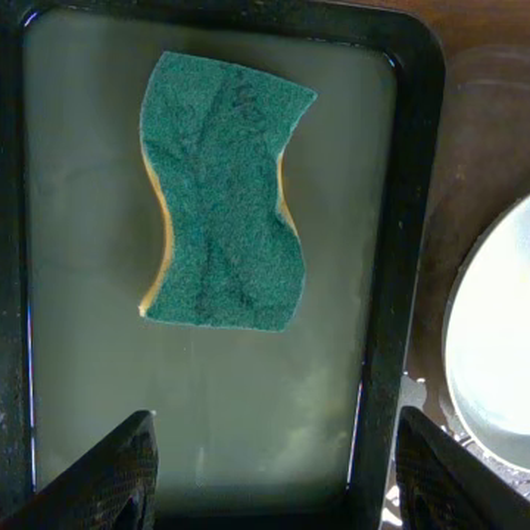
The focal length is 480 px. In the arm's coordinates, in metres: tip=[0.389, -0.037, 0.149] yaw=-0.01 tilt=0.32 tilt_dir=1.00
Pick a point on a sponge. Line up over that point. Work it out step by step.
Sponge: pixel (221, 109)
Spot straight below the gripper: (229, 287)
Error right in the picture ≈ -0.003 m
Error up in the picture ≈ 0.078 m
Picture right, in the arm's axes = (cos(yaw), sin(yaw)) = (cos(-0.01), sin(-0.01)) = (1.000, -0.010)
Picture up, in the arm's axes = (-sin(yaw), cos(yaw)) = (0.010, 1.000)
Move = error right × picture right + error up × picture up = -0.003 × (1.000, -0.010) + 0.078 × (0.010, 1.000) = (-0.002, 0.078) m
Goal = tip + move = (0.389, -0.037) + (-0.002, 0.078) = (0.387, 0.041) m
Distance to move = √((-0.002)² + 0.078²) = 0.078 m
Lined up before the move (within 0.02 m)? 0.078 ≥ 0.02, so no
